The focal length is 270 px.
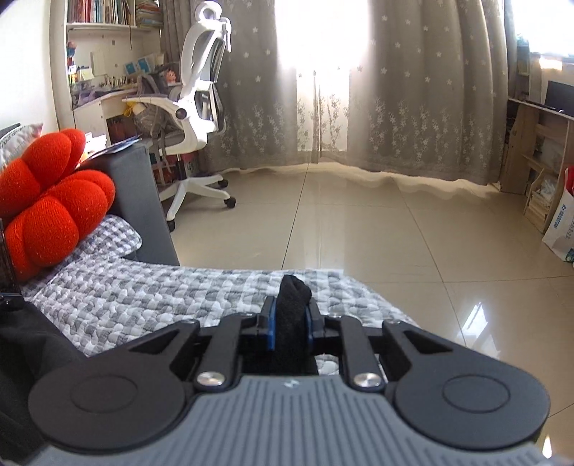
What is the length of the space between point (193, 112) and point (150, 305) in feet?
3.298

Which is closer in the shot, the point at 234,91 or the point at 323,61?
the point at 323,61

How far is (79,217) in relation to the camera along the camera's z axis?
0.417 metres

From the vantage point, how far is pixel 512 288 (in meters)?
0.768

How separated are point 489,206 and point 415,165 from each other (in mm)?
572

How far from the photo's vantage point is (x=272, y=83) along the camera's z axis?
60.20 inches

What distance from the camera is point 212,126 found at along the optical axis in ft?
3.921

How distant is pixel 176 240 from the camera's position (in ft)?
3.900

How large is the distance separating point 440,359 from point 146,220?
0.829 meters

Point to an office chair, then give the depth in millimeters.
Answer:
(201, 107), 1110 millimeters

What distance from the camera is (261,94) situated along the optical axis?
1.576m

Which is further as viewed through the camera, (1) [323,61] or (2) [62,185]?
(1) [323,61]

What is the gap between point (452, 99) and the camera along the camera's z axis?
1298 mm

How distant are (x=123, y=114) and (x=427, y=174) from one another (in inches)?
73.32

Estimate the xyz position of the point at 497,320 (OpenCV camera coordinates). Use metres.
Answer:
(0.704, 0.279, 0.669)

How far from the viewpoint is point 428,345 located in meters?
0.076

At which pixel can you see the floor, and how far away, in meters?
(358, 222), 1.242 meters

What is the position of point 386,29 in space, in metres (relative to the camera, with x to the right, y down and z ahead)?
(0.587, -1.254, 1.162)

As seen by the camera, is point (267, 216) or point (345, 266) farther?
point (267, 216)
